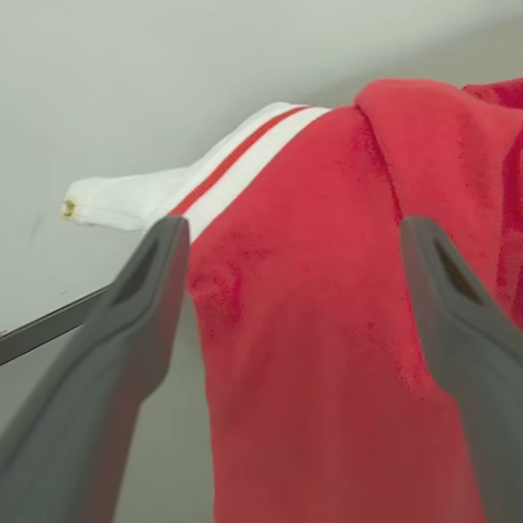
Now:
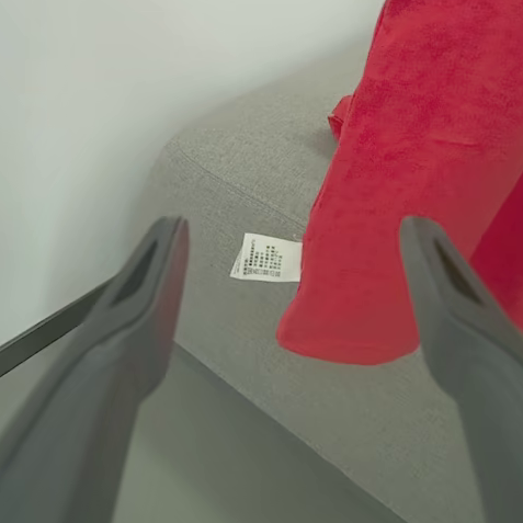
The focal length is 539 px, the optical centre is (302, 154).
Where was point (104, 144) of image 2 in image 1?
[223, 110]
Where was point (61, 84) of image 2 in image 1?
[195, 51]
